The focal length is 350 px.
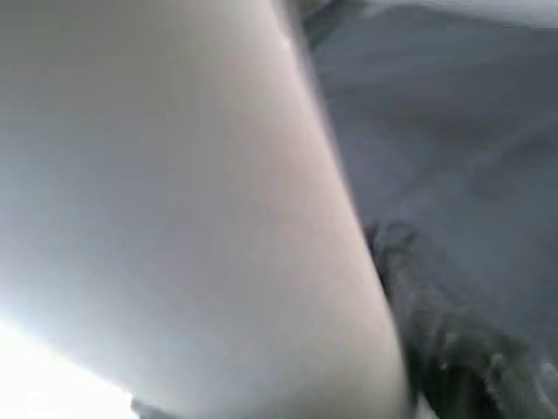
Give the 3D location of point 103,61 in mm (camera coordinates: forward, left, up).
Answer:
(64, 33, 26)

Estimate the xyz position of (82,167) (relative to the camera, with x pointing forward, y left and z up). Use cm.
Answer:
(6.5, 3.7, 0.7)

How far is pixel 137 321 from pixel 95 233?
23 millimetres

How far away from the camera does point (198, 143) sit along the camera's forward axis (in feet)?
0.23

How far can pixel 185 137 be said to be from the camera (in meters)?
0.07

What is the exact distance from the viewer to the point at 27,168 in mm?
65

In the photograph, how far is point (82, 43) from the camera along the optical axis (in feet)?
0.21

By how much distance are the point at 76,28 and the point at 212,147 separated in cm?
3.1

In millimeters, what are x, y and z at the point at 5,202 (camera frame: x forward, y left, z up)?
(66, 52, 1)

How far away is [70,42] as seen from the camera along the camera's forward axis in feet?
0.21

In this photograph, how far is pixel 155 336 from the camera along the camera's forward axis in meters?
0.08

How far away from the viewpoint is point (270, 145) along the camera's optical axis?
0.07m

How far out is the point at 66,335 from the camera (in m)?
0.09

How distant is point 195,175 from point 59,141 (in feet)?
0.08

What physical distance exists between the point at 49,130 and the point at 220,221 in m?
0.04

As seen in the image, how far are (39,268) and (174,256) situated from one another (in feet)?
0.09

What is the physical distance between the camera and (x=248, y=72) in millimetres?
73
